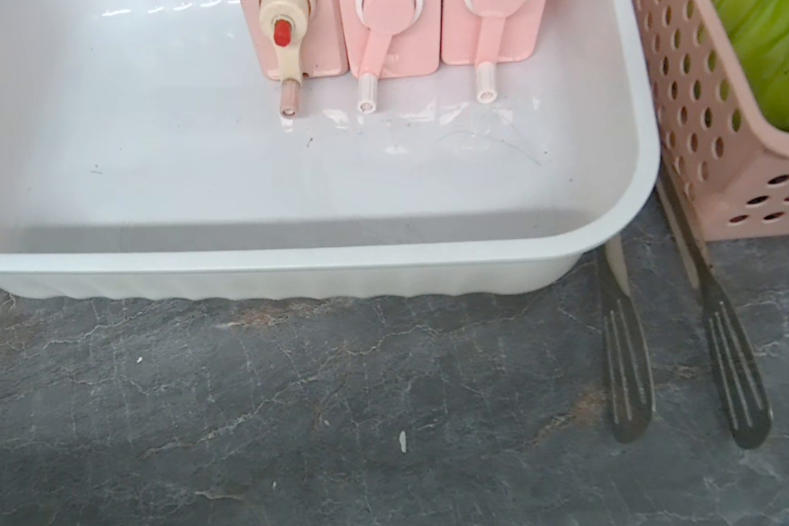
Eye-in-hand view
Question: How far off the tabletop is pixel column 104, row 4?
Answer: About 1.8cm

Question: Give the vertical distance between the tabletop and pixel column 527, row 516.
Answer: About 0.0cm

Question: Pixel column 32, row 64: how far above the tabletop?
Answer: About 3.1cm

